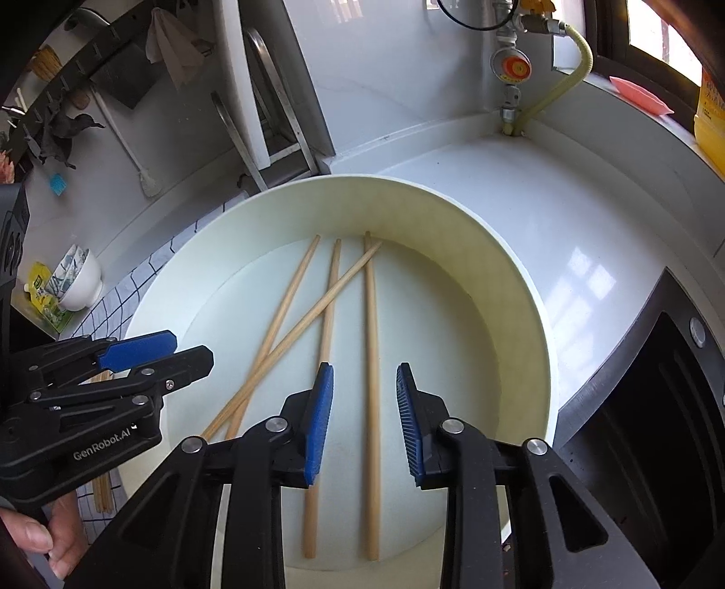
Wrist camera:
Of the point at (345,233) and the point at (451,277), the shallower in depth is the point at (451,277).
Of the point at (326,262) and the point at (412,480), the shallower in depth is the point at (412,480).
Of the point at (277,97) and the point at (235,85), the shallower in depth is the point at (235,85).
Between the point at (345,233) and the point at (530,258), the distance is seventeen centimetres.
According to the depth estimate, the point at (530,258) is twenty-two centimetres from the camera.
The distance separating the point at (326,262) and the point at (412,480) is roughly seventeen centimetres.
